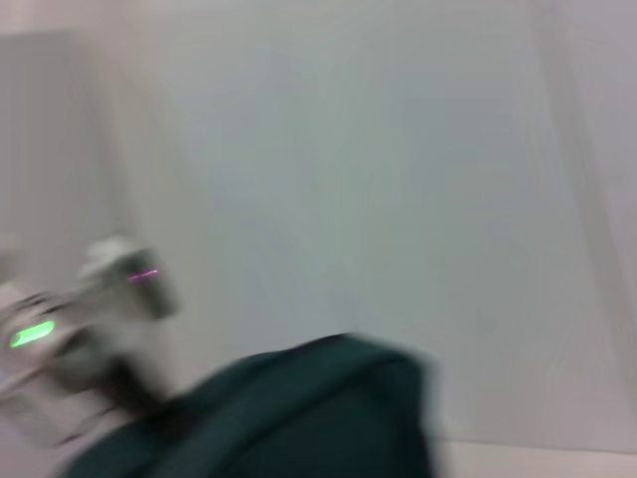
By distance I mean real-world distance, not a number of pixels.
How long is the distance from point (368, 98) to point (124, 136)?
951 mm

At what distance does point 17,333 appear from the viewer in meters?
0.470

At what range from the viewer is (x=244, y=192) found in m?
1.000

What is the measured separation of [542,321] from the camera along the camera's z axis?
598 millimetres

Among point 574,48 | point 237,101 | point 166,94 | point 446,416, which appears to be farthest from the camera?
point 166,94

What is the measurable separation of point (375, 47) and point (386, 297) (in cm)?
30.6

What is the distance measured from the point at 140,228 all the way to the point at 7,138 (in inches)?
14.38

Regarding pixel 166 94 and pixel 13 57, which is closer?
pixel 166 94

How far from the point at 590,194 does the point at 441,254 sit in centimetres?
18.9

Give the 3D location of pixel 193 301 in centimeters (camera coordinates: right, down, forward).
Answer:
(-28.2, 12.7, 129.2)

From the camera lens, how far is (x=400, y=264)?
0.739 m

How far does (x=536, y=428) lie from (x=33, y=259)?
3.990 ft

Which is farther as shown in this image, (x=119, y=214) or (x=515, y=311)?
(x=119, y=214)

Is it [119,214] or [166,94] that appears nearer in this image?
[166,94]

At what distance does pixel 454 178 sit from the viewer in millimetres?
646

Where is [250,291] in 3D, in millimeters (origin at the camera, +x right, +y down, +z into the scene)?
(-131, 87, 1056)

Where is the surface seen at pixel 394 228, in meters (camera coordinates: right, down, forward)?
(0.085, -0.016, 0.734)

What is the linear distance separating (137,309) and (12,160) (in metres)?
1.117

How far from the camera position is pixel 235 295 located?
1.109 m

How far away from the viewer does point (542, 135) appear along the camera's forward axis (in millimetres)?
556

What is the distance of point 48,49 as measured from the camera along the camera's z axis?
59.04 inches

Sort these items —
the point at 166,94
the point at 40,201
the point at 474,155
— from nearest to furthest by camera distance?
the point at 474,155 < the point at 166,94 < the point at 40,201

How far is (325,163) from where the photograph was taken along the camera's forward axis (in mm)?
814
